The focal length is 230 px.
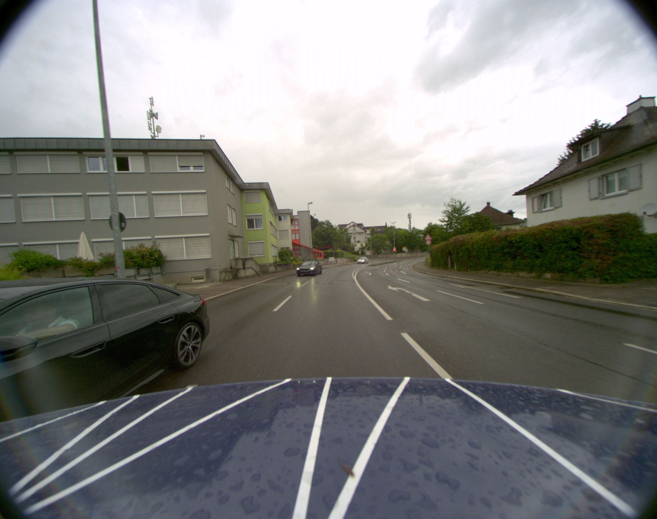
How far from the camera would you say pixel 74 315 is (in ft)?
7.29

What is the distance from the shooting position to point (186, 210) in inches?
668

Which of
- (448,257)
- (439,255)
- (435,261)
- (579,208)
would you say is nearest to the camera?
(579,208)

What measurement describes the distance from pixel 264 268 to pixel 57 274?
1636 cm

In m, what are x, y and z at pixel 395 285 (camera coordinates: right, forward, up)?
(3.90, 13.65, -1.40)

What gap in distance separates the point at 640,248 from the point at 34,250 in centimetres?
3208

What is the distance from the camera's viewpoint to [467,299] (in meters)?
8.72

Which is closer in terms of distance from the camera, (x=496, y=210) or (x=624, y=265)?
(x=624, y=265)

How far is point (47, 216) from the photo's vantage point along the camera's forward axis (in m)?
15.7

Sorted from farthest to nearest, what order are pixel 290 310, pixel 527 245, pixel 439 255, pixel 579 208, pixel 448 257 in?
pixel 439 255, pixel 448 257, pixel 579 208, pixel 527 245, pixel 290 310

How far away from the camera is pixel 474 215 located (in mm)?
28649

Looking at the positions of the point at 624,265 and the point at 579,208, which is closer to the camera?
the point at 624,265

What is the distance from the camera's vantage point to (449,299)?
28.5 feet

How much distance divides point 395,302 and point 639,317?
19.3 ft

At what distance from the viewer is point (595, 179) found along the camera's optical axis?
1406 centimetres

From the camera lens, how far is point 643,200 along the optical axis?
1180cm

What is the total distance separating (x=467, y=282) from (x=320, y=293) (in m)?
8.94

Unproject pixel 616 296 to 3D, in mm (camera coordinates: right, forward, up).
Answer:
(9196, 7413, -1113)

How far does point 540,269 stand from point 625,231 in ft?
10.4

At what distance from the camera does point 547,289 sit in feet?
31.2

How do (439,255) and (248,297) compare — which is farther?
(439,255)

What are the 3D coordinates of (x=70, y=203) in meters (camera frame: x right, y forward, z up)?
(-17.90, 15.89, 4.05)

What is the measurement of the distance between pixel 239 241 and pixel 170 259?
26.4 feet
